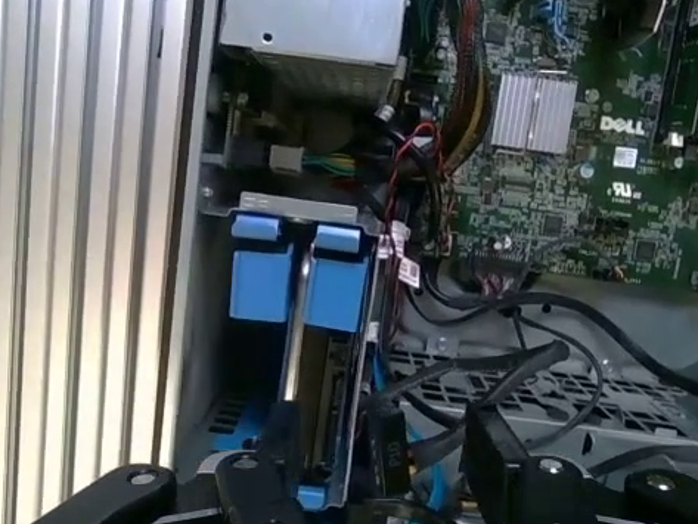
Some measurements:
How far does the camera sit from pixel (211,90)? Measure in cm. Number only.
20.5
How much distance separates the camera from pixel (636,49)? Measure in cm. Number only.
33.5
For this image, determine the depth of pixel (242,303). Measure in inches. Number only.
8.8
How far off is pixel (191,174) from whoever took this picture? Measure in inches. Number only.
8.1
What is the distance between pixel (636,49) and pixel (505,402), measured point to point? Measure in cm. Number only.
21.5
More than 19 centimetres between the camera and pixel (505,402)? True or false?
True.
